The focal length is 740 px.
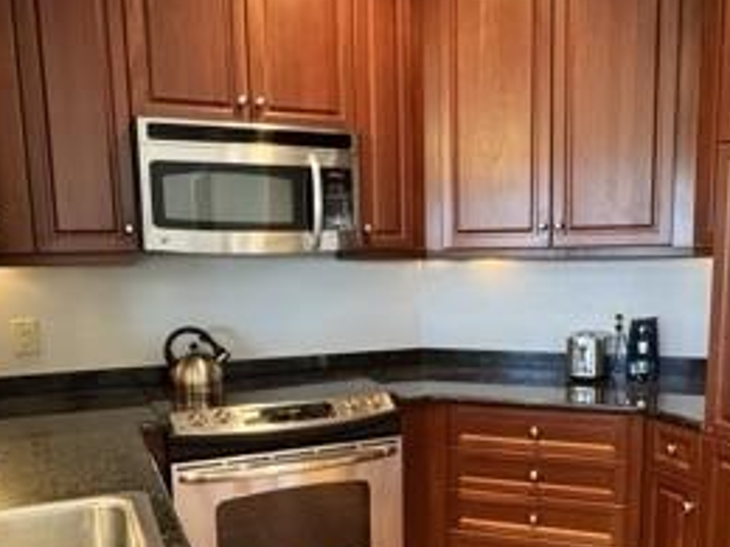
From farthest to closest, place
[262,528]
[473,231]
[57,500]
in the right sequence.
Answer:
[473,231] > [262,528] > [57,500]

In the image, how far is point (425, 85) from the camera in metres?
2.81

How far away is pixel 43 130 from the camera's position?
7.75 feet

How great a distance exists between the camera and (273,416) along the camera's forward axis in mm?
2312

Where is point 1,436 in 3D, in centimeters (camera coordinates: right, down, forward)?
(-97, 45, 203)

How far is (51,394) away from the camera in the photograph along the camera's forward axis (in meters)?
2.62

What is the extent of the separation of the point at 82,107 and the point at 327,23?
33.7 inches

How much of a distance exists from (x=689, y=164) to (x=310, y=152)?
126 centimetres

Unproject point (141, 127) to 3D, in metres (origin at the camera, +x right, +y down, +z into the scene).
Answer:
(-0.67, -0.43, 2.39)

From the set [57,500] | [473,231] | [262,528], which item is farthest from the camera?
[473,231]

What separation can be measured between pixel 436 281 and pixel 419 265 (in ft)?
0.34

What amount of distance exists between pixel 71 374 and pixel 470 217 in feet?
5.04

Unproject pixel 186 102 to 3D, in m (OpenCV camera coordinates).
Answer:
(-0.56, -0.53, 2.49)

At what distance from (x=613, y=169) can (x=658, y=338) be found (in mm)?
684

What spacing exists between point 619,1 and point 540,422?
56.1 inches

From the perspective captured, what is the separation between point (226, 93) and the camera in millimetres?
2536

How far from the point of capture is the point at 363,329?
3.10 metres

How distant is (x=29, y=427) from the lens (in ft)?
6.95

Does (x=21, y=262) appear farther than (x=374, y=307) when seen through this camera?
No

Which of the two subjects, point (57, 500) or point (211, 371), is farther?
point (211, 371)

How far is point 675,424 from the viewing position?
2.11 meters

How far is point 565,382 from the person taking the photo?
2.73m

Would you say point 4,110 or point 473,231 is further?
point 473,231
